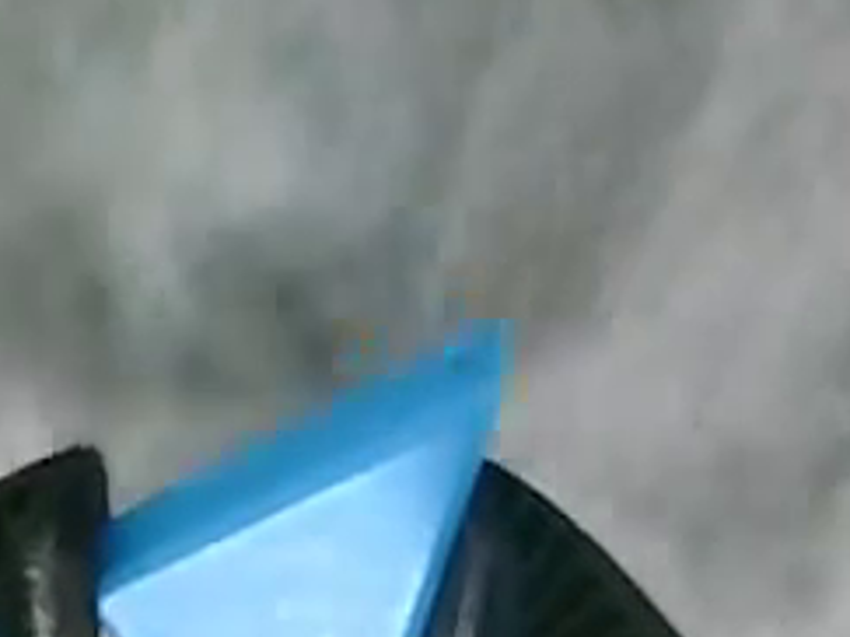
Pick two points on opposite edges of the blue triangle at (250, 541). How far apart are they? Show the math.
Real span ≈ 2.2 cm
Endpoints: (146, 504), (433, 606)
Apparent span = √((433 - 146)² + (606 - 504)²) = 305 px
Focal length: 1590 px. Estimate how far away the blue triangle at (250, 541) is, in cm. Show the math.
Depth = focal length × real span / apparent span = 1590 × 2.2 / 305 = 11.5 cm
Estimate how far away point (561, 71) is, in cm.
11.9
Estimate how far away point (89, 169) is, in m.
0.122
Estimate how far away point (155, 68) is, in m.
0.117
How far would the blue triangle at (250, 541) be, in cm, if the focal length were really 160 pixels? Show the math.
Depth = focal length × real span / apparent span = 160 × 2.2 / 305 = 1.2 cm
